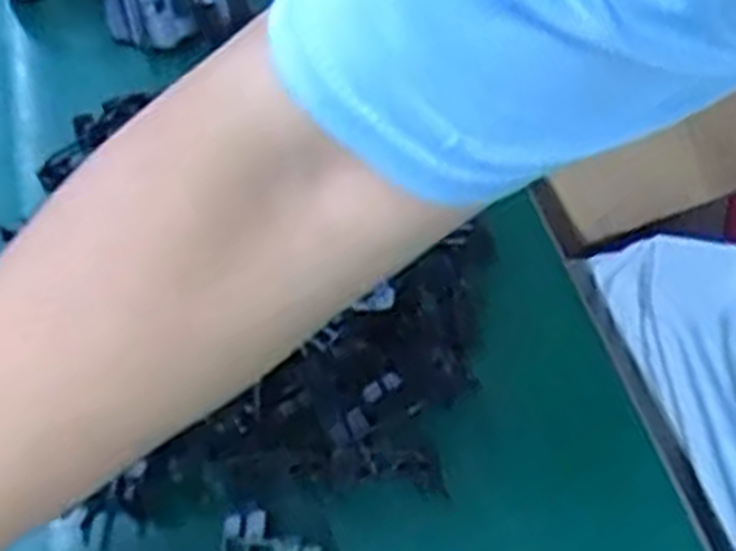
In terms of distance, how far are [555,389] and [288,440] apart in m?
0.119

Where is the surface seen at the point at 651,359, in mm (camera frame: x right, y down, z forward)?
(146, 43, 539)

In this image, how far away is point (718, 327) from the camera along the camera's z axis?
532mm

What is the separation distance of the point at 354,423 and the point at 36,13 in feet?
1.053

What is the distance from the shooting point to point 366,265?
12.38 inches

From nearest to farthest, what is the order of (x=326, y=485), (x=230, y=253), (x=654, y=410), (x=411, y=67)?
(x=411, y=67) < (x=230, y=253) < (x=326, y=485) < (x=654, y=410)

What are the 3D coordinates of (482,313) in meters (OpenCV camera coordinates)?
(0.050, 0.016, 0.455)

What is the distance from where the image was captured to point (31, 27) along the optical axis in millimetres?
587

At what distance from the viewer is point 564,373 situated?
1.502 feet

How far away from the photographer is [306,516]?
0.418 meters

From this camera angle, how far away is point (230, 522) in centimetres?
41.0

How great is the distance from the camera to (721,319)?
53.4cm

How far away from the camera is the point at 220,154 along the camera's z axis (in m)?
0.288

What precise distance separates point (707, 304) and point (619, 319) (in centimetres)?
4.7

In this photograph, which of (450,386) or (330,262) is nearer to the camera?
(330,262)

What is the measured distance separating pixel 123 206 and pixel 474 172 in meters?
0.099

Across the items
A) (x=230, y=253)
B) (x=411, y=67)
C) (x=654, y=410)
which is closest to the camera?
(x=411, y=67)

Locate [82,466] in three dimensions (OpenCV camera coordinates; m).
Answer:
(-0.087, 0.058, 0.321)

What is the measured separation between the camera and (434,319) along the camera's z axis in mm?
441

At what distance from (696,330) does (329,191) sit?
0.981ft

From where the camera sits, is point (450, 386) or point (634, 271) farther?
point (634, 271)

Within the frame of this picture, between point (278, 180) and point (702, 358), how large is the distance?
0.309 metres

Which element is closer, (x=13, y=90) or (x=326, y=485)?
(x=326, y=485)
